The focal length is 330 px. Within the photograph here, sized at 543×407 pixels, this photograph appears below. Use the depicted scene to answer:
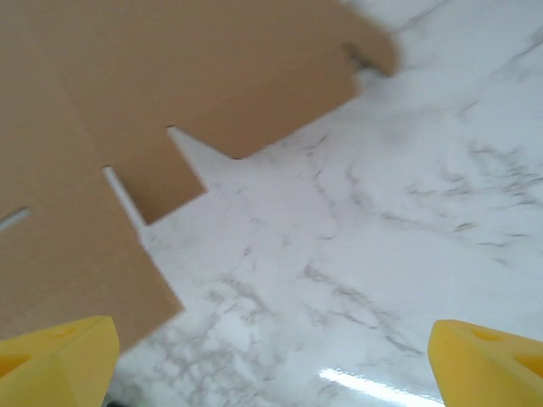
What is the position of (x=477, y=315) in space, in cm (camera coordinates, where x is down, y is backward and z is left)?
(8.0, -24.2, -15.1)

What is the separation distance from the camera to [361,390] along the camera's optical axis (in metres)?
0.295

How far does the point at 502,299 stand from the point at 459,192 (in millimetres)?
82

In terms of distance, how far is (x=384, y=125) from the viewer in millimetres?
292

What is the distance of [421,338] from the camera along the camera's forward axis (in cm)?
26.5

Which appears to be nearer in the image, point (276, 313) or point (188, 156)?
point (276, 313)

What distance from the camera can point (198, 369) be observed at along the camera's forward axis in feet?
1.427

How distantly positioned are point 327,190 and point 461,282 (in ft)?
0.452

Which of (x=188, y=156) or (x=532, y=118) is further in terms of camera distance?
(x=188, y=156)

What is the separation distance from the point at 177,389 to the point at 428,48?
500mm

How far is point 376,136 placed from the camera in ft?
0.972

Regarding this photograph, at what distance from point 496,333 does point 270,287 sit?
29.6 centimetres

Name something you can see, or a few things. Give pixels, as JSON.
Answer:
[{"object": "sheet", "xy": [170, 93]}]

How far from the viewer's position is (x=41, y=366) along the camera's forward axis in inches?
2.58

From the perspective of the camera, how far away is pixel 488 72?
0.244m

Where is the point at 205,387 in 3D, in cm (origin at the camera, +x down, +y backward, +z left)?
(23.2, -42.4, 8.4)

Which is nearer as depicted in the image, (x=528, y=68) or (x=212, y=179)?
(x=528, y=68)

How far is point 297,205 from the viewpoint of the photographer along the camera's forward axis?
1.138 feet
